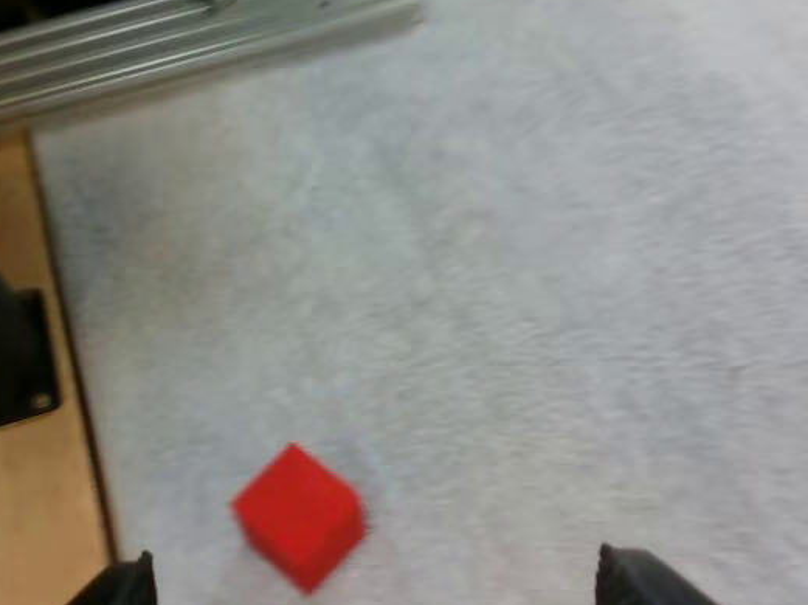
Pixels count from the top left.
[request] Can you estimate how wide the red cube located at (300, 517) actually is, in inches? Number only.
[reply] 2.1
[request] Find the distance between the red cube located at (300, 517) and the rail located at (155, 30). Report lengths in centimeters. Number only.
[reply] 35.9
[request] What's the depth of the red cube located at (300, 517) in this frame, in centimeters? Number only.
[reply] 37.9
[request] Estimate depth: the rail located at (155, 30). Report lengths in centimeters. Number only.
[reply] 59.6
